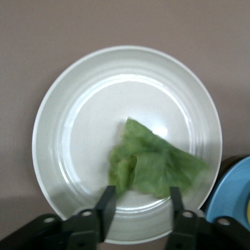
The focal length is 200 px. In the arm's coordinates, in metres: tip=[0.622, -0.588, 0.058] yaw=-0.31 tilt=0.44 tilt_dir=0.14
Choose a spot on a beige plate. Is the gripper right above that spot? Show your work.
Beige plate: at (92, 104)
Going straight down, the gripper lands at: (127, 191)
Offset right in the picture ≈ -0.035 m
Offset up in the picture ≈ 0.091 m
Picture right, in the arm's axes = (cos(yaw), sin(yaw)) = (cos(-0.31), sin(-0.31)) = (0.952, -0.305)
Picture up, in the arm's axes = (-sin(yaw), cos(yaw)) = (0.305, 0.952)
Move = offset right * picture right + offset up * picture up = -0.035 * (0.952, -0.305) + 0.091 * (0.305, 0.952) = (-0.006, 0.097) m
Goal = tip + move = (0.622, -0.588) + (-0.006, 0.097) = (0.616, -0.491) m
Length of the move = sqrt((-0.006)^2 + 0.097^2) = 0.097 m
Lined up (within 0.02 m)? 0.097 >= 0.02, so no
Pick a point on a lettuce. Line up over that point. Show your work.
Lettuce: at (153, 164)
Going straight down, the gripper lands at: (127, 191)
Offset right in the picture ≈ 0.024 m
Offset up in the picture ≈ 0.029 m
Picture right, in the arm's axes = (cos(yaw), sin(yaw)) = (cos(-0.31), sin(-0.31)) = (0.952, -0.305)
Picture up, in the arm's axes = (-sin(yaw), cos(yaw)) = (0.305, 0.952)
Move = offset right * picture right + offset up * picture up = 0.024 * (0.952, -0.305) + 0.029 * (0.305, 0.952) = (0.032, 0.020) m
Goal = tip + move = (0.622, -0.588) + (0.032, 0.020) = (0.654, -0.568) m
Length of the move = sqrt(0.032^2 + 0.020^2) = 0.038 m
Lined up already (within 0.02 m)? 0.038 >= 0.02, so no
